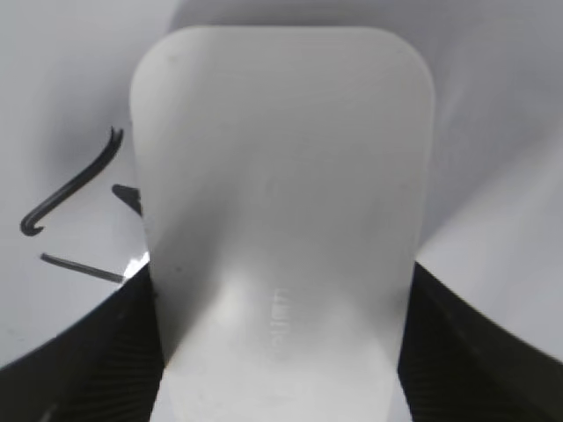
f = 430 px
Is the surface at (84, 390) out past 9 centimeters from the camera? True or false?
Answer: false
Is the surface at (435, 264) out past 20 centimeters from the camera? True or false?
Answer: false
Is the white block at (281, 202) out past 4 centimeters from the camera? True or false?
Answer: true
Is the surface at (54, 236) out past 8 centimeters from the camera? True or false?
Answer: true
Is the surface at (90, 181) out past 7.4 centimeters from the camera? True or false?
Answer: true
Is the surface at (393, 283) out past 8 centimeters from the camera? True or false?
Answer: true
